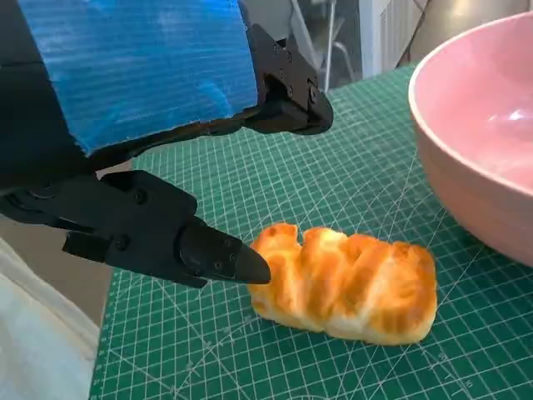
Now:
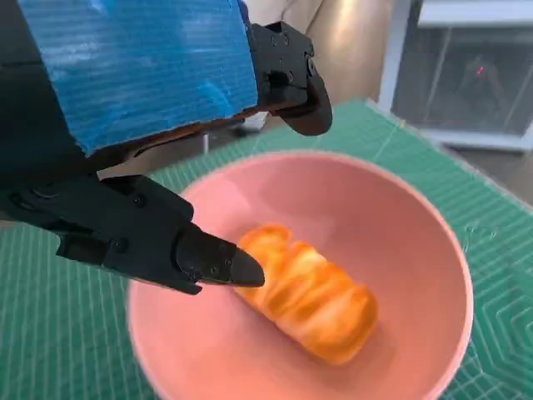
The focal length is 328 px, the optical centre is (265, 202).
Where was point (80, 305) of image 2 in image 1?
[283, 193]
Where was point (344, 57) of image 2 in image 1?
[476, 23]
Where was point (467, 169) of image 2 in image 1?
out of view
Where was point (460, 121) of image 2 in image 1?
out of view
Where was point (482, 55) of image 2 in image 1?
out of view
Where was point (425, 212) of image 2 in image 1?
out of view
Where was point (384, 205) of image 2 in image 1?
out of view
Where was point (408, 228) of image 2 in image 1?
out of view
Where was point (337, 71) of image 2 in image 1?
hidden
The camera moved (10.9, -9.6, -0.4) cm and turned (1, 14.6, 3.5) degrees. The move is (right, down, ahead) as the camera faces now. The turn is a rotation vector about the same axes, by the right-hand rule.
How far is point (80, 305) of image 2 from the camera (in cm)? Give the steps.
Match in image 1: (283, 193)
Lens distortion: small
Without the rotation = (283, 193) rotated by (-1, -14.6, -3.5) degrees = (198, 200)
Parallax in x = 198 - 80 = 118 px
Pixels from centre = 198 - 265 = -67 px
Depth = (focal length * move right - pixels from centre * move ahead) / parallax = (328 * 10.9 - (-67) * (-0.4)) / 118 = (3575.2 - 26.8) / 118 = 3548.4 / 118 = 30.1 cm
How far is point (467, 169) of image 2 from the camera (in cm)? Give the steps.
Match in image 1: out of view, so can't triangulate
Depth ~ 36.5 cm
